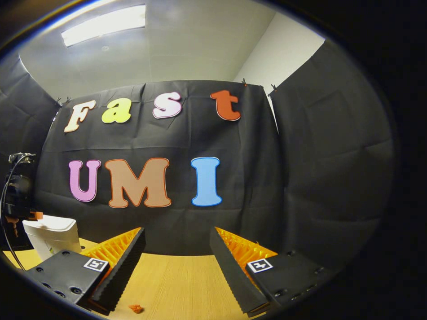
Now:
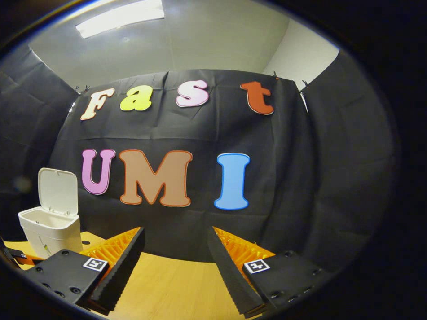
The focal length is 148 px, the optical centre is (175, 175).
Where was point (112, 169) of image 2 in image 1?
[98, 178]
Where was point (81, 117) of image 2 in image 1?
[65, 130]
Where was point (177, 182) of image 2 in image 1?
[158, 185]
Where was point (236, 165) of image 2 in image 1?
[208, 167]
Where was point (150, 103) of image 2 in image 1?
[129, 115]
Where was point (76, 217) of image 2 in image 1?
[74, 221]
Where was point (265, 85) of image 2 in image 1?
[233, 93]
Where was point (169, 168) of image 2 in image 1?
[149, 173]
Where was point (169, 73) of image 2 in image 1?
[146, 85]
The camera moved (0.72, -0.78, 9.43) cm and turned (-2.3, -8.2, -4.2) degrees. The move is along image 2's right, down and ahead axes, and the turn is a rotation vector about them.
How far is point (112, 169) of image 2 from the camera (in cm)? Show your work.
Match in image 1: (98, 178)
Lens distortion: too large to triangulate
Estimated depth: about 71.8 cm
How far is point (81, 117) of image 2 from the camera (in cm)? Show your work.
Match in image 1: (65, 130)
Lens distortion: too large to triangulate
Estimated depth: about 87.8 cm
